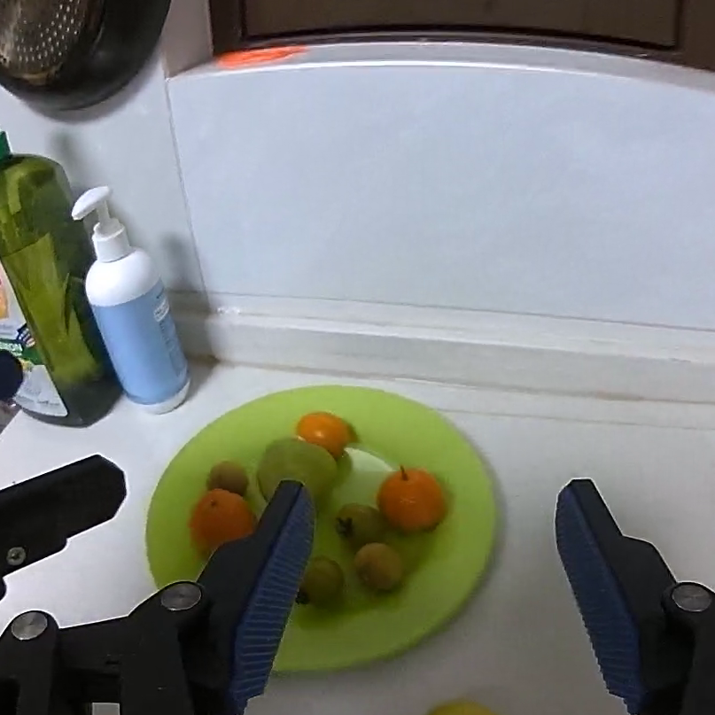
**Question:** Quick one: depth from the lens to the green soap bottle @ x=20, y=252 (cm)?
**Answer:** I'd estimate 29.7 cm.

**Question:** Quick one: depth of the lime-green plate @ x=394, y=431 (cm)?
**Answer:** I'd estimate 37.8 cm.

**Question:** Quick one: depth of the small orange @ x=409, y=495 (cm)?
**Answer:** I'd estimate 30.7 cm.

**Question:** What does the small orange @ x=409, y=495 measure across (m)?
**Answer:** I'd estimate 0.039 m.

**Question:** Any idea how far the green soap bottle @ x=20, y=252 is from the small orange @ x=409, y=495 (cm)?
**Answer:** They're about 31.3 cm apart.

